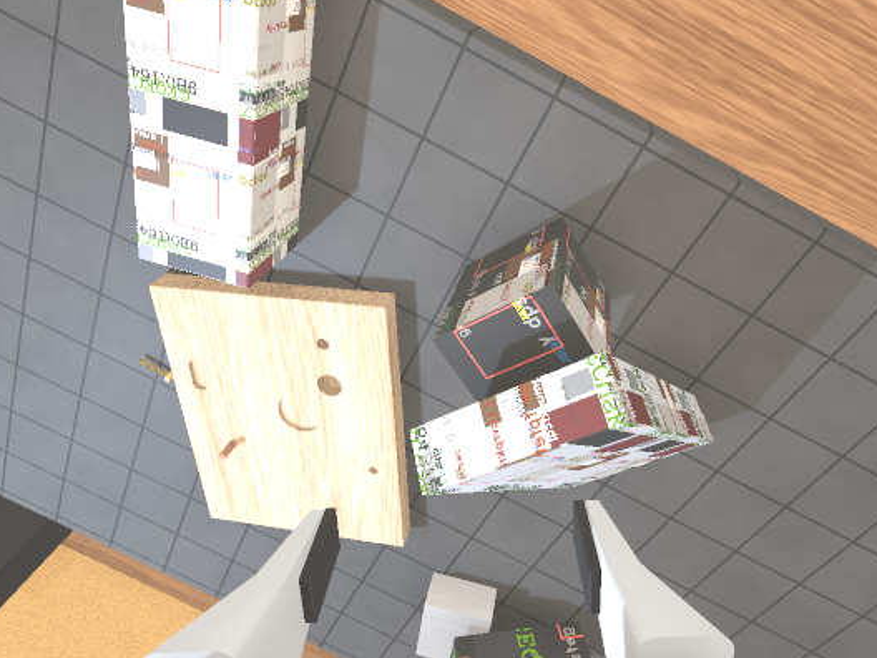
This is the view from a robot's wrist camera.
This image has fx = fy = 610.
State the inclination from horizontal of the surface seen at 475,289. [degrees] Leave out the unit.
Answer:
90
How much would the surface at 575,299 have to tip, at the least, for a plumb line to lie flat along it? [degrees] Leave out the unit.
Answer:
0
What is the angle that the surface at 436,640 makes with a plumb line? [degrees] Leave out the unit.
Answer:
90
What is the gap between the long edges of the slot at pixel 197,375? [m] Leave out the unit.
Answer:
0.01
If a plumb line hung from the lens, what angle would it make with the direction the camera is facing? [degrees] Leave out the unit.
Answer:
35
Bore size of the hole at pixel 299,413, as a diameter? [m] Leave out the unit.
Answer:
0.03
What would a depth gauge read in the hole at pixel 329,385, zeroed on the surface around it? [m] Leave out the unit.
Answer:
0.01
